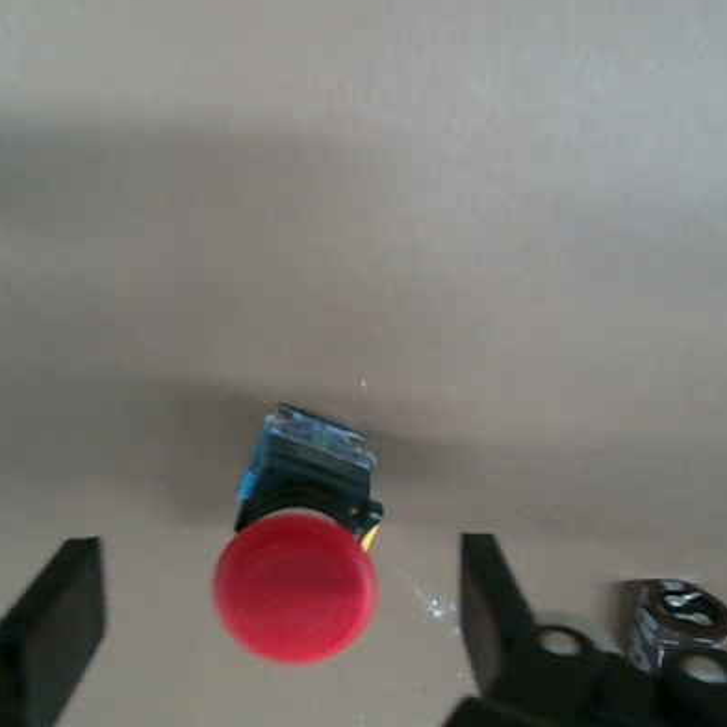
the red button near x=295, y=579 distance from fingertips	6 millimeters
